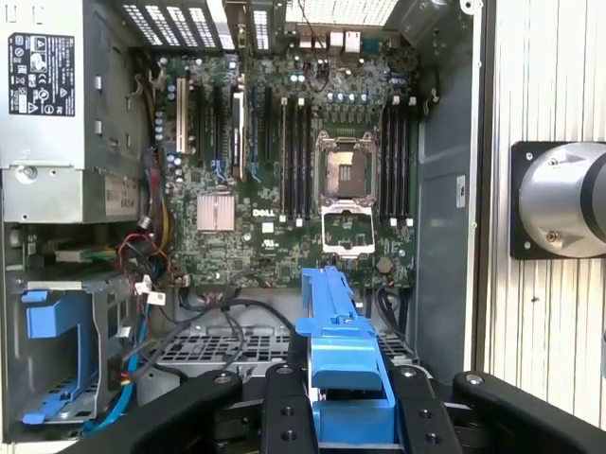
**Does the motherboard stretch wider than 30 in? Yes or no?**
no

**Please determine how far apart the motherboard located at (289, 150) and the blue bracket located at (68, 312) are. Use inches.**
approx. 11.4 in

**How far is the motherboard from me, looking through this camera? Use inches.**
approx. 18.2 in

